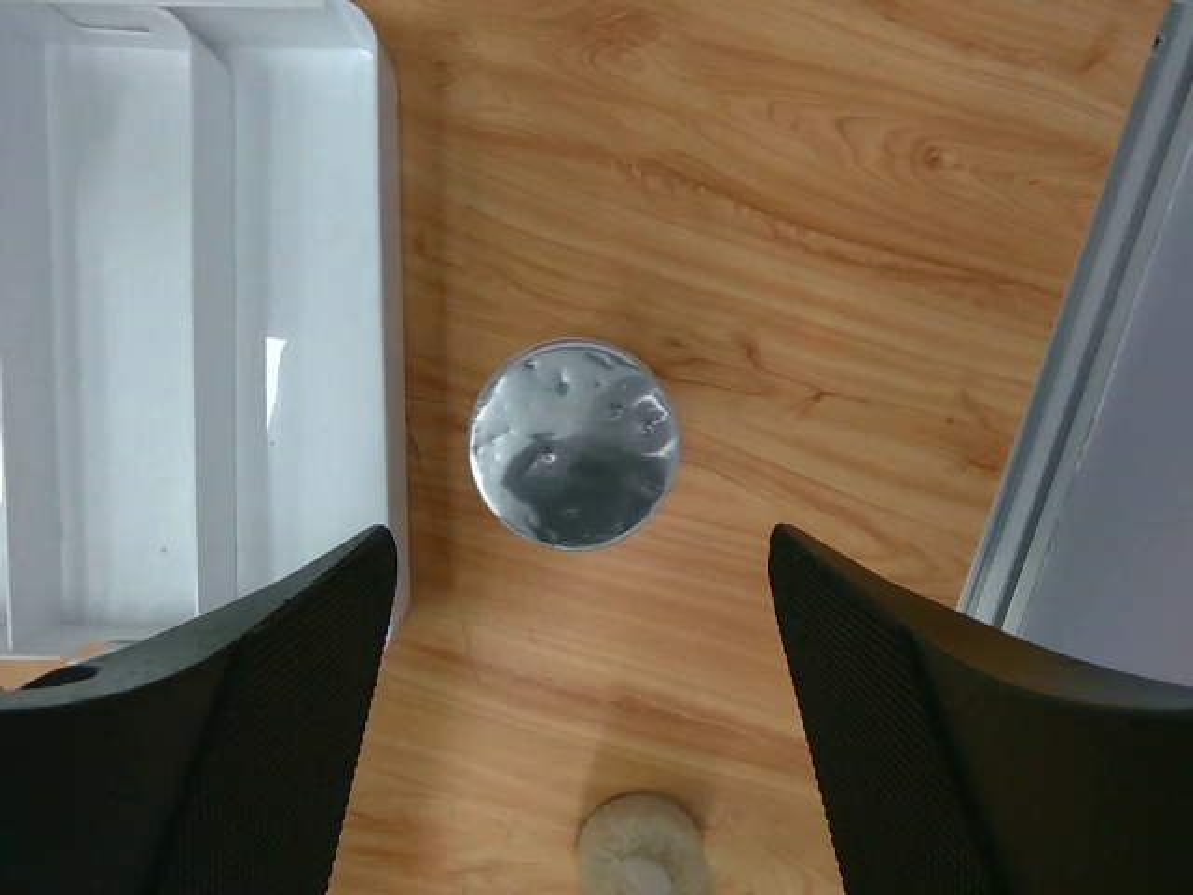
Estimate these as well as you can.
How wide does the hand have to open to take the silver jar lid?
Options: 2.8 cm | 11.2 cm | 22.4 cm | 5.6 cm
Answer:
5.6 cm
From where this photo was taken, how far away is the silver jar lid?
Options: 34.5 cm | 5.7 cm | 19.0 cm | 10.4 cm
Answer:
19.0 cm
